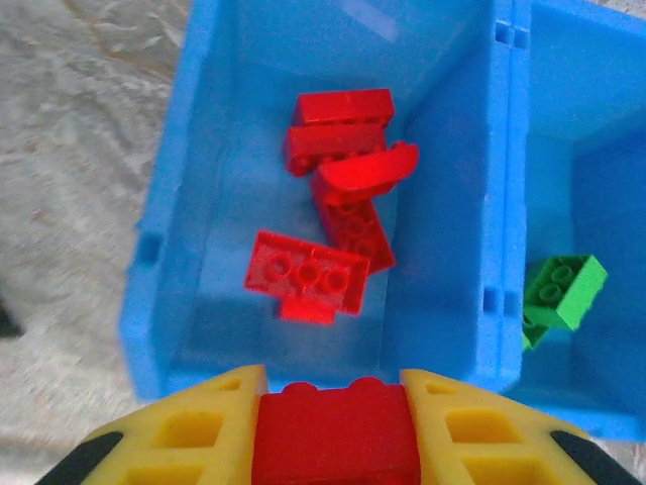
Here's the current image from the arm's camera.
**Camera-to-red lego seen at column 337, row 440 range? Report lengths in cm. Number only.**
7

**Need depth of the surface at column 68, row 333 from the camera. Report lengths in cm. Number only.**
23

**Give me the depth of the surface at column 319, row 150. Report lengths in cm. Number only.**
25

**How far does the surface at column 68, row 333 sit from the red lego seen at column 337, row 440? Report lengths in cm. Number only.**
23

